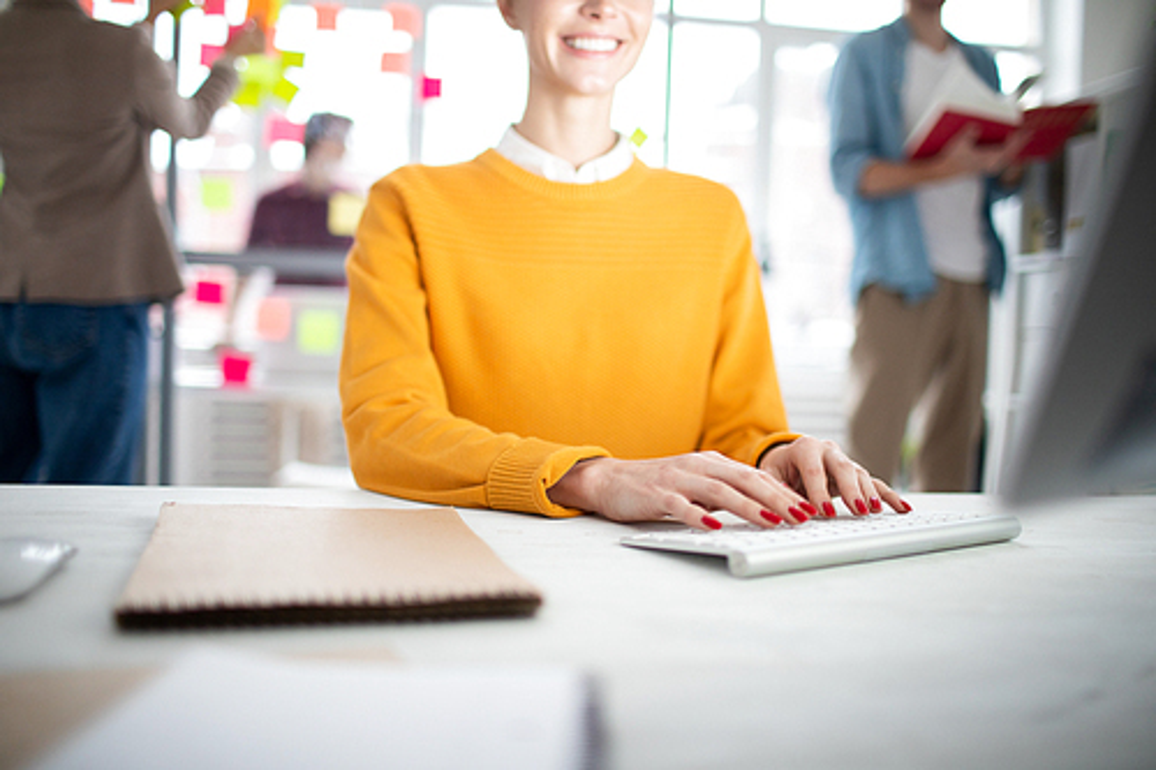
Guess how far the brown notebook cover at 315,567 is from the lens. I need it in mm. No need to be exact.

The camera sees the brown notebook cover at 315,567 at a depth of 760 millimetres.

